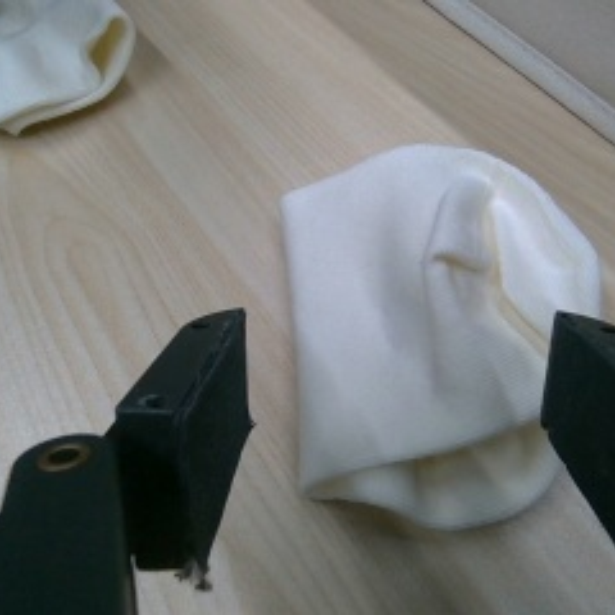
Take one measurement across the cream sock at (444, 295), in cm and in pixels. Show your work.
Actual span: about 9.8 cm
Opposite edges: (434, 146), (460, 529)
Span in the image = sqrt((460 - 434)^2 + (529 - 146)^2) = 384 px
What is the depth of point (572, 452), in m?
0.088
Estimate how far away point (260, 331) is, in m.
0.154
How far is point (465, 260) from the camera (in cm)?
12.9
